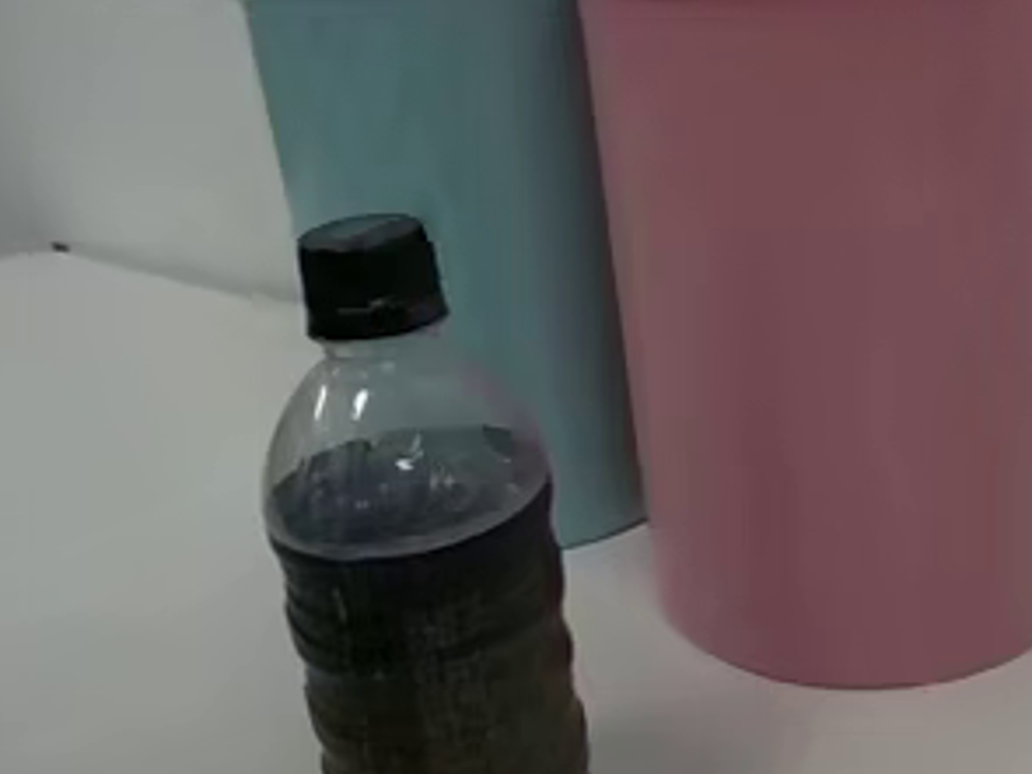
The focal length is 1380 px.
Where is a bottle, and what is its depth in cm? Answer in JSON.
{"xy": [418, 555], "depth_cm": 30.5}
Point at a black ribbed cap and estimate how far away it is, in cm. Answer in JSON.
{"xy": [355, 274], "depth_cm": 29.8}
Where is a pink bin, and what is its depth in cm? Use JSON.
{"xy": [851, 229], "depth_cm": 37.5}
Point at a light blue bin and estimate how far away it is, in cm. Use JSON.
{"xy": [467, 89], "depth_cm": 45.7}
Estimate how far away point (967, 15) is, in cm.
34.6
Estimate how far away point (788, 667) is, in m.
0.448
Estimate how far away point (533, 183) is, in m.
0.475
